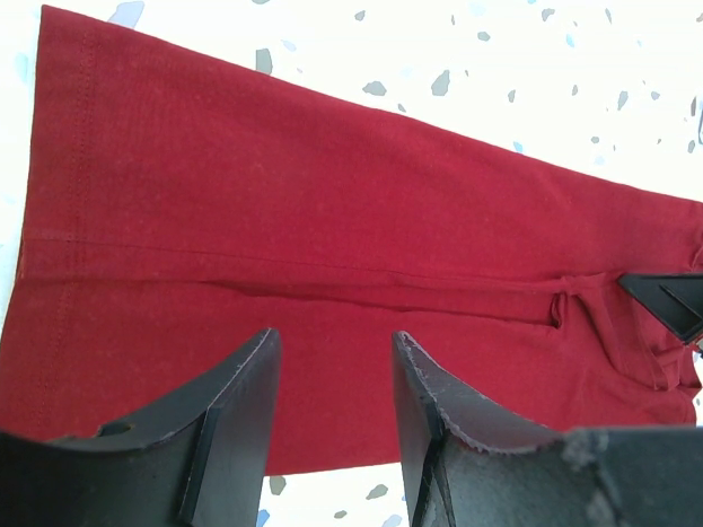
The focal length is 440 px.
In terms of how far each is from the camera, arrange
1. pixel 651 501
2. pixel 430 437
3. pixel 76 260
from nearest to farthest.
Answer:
pixel 651 501 < pixel 430 437 < pixel 76 260

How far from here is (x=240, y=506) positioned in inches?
3.75

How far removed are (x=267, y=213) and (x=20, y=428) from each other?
6.55 inches

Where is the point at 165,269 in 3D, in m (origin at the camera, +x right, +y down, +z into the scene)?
(-0.102, 0.003, 0.242)

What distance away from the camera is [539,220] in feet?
1.232

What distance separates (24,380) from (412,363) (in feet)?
0.684

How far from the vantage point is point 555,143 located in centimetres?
38.7

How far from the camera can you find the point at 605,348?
16.72 inches

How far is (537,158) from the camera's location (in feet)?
1.228

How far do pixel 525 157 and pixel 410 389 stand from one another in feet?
1.051

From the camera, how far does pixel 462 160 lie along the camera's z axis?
334 mm

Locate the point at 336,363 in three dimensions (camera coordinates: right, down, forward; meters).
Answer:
(-0.010, 0.067, 0.295)

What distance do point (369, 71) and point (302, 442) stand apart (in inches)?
9.91

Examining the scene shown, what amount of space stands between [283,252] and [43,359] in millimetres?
136

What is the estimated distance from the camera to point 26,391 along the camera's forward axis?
0.217 meters

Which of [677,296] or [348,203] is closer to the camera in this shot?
[348,203]

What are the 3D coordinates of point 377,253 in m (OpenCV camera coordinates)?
(0.018, -0.007, 0.304)

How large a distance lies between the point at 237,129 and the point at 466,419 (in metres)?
0.227

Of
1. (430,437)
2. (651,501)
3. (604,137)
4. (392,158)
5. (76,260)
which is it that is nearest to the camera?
(651,501)

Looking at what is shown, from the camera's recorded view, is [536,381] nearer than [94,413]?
No

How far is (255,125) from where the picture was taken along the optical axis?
262 mm

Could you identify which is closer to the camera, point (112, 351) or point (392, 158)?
point (112, 351)

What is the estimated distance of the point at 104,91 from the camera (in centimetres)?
22.5
